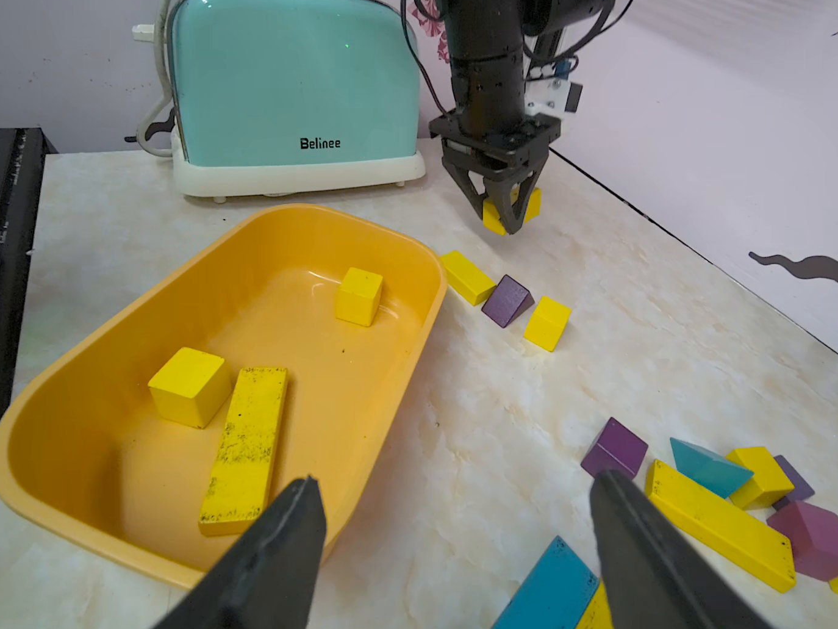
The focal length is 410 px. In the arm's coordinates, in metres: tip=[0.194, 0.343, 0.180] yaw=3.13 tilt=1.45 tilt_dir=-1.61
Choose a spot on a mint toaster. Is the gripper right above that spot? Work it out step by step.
Mint toaster: pixel (293, 83)
Where the gripper would land: below the picture
Offset right in the picture ~ -0.162 m
Offset up in the picture ~ 0.375 m
Picture right, in the arm's axes = (cos(yaw), sin(yaw)) = (cos(3.13), sin(3.13)) = (-1.000, 0.012)
Picture up, in the arm's axes = (-sin(yaw), cos(yaw)) = (-0.012, -1.000)
Move = offset right * picture right + offset up * picture up = -0.162 * (-1.000, 0.012) + 0.375 * (-0.012, -1.000) = (0.158, -0.377) m
Goal = tip + move = (0.194, 0.343) + (0.158, -0.377) = (0.352, -0.034) m
Distance to move = sqrt(0.158**2 + (-0.377)**2) = 0.409 m
Lined up (within 0.02 m)? 0.409 >= 0.02, so no
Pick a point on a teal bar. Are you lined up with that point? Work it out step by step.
Teal bar: pixel (546, 603)
Where the gripper would land: below the picture
Offset right in the picture ~ 0.080 m
Offset up in the picture ~ 0.037 m
Picture right, in the arm's axes = (cos(yaw), sin(yaw)) = (cos(3.13), sin(3.13)) = (-1.000, 0.012)
Picture up, in the arm's axes = (-sin(yaw), cos(yaw)) = (-0.012, -1.000)
Move = offset right * picture right + offset up * picture up = 0.080 * (-1.000, 0.012) + 0.037 * (-0.012, -1.000) = (-0.080, -0.036) m
Goal = tip + move = (0.194, 0.343) + (-0.080, -0.036) = (0.114, 0.307) m
Distance to move = sqrt((-0.080)**2 + (-0.036)**2) = 0.088 m
Lined up (within 0.02 m)? 0.088 >= 0.02, so no
